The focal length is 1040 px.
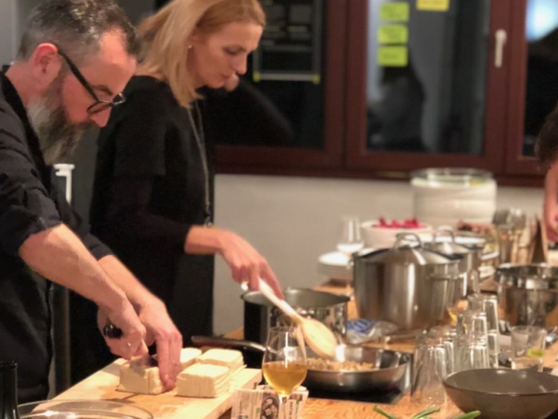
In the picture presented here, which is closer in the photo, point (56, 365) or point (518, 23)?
point (56, 365)

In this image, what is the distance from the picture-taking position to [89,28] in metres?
2.07

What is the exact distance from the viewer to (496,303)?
8.15ft

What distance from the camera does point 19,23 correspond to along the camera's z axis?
4770mm

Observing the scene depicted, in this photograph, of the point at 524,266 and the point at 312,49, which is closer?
the point at 524,266

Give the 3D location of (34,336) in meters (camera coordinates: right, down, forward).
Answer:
(-0.49, 0.26, 2.10)

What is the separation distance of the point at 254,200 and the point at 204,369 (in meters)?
3.30

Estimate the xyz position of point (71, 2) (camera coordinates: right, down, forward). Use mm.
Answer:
(-420, -418, 2101)

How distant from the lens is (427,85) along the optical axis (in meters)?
5.16

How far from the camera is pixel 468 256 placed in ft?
9.78

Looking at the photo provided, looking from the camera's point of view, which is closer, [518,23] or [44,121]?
[44,121]

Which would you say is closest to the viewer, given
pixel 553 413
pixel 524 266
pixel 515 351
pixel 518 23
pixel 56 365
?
pixel 553 413

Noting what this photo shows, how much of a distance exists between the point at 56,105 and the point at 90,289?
0.42m

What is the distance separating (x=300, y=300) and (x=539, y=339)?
62cm

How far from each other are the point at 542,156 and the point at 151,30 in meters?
1.36

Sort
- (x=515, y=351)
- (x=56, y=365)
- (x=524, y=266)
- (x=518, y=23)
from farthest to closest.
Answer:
(x=518, y=23) > (x=56, y=365) > (x=524, y=266) > (x=515, y=351)

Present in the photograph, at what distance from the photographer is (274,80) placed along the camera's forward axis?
5246 mm

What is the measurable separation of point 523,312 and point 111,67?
4.21 feet

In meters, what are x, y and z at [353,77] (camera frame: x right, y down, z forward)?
(0.37, -0.65, 5.11)

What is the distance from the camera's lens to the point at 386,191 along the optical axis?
5.17m

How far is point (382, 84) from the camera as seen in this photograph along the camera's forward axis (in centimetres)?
517

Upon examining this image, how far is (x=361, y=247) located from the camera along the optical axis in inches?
147

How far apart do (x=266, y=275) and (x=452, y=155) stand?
105 inches
